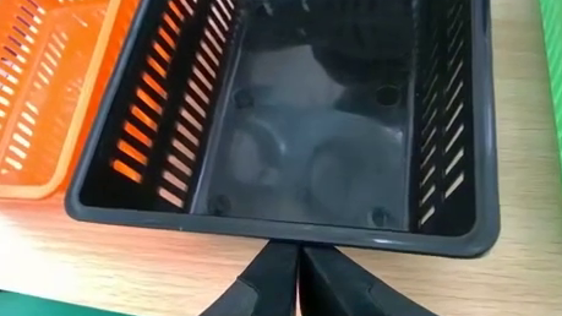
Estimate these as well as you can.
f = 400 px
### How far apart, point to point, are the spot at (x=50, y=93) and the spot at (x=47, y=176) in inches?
2.0 in.

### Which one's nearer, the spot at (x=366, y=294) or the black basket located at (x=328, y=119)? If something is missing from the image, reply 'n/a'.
The spot at (x=366, y=294).

